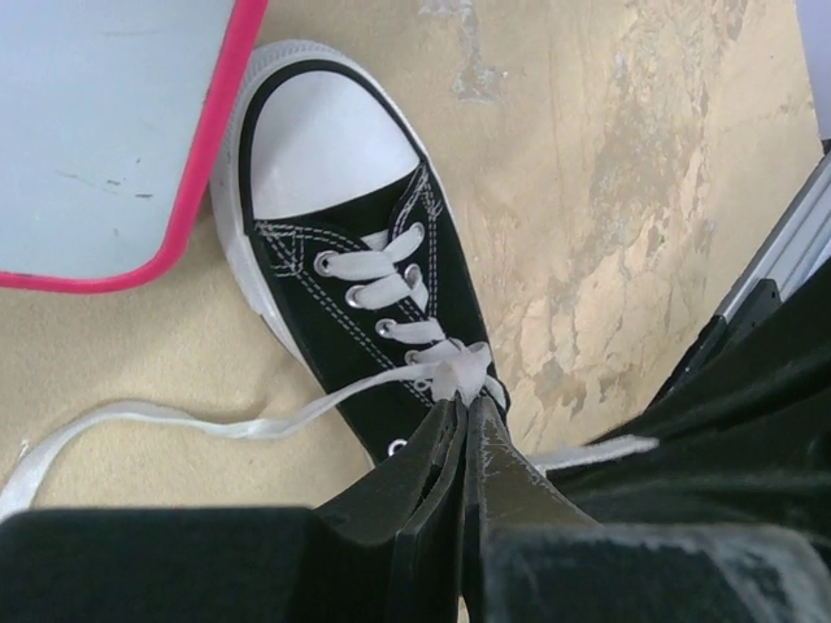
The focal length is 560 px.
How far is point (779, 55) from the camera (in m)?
0.464
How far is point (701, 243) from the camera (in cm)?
41.9
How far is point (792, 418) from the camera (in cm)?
11.2
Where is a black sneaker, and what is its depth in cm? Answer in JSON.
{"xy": [336, 232], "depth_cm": 19.0}
